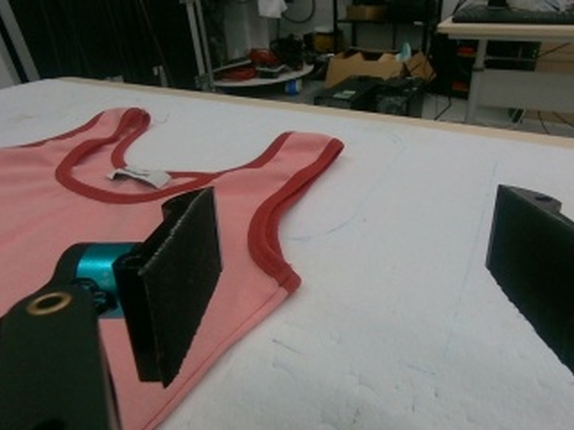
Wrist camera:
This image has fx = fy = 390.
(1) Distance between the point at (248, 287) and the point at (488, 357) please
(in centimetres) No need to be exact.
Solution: 11 cm
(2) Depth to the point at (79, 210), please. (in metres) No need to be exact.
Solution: 0.27 m
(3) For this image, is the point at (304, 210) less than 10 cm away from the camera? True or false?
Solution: False
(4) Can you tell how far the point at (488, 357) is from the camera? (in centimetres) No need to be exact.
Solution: 15 cm
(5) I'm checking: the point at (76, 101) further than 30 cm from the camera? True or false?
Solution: True
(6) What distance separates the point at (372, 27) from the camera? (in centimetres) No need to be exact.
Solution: 267 cm
